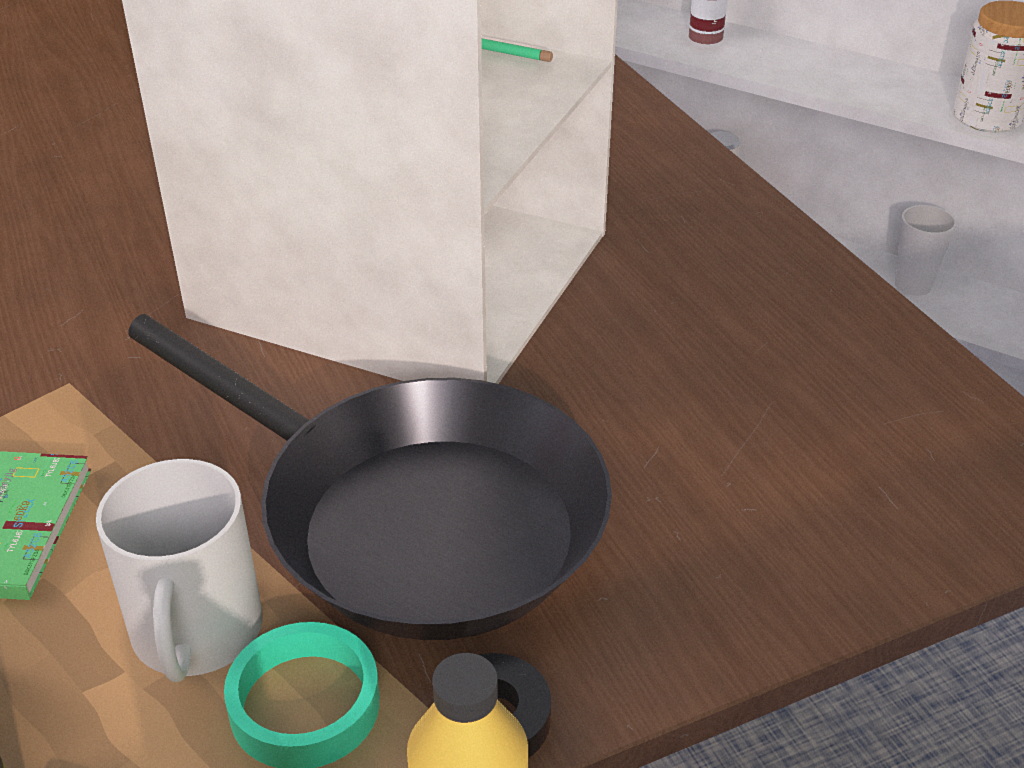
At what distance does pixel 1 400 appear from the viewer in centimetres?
102.8

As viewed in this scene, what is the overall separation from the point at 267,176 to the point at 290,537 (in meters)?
0.28

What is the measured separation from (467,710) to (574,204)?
696 millimetres

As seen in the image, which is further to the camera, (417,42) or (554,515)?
(554,515)

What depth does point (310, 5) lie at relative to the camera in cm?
86.4

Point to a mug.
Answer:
[186, 582]

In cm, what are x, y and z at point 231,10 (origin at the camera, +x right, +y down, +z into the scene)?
(-19.5, -25.9, 89.4)

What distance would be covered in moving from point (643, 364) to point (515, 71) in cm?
26.9

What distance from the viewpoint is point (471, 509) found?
36.54 inches

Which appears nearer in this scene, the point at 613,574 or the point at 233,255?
the point at 613,574

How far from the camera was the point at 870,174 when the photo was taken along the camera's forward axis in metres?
1.87

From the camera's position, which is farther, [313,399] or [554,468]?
[313,399]

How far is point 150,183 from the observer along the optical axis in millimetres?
1284

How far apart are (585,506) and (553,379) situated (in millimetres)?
170

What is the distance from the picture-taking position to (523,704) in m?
0.78

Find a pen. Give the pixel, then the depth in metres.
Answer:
[516, 50], 1.097 metres

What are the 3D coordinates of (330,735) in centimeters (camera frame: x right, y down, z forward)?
(-10.7, 20.6, 75.7)

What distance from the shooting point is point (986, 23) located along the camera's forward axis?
153.3 cm

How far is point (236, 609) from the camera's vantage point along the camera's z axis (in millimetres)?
807
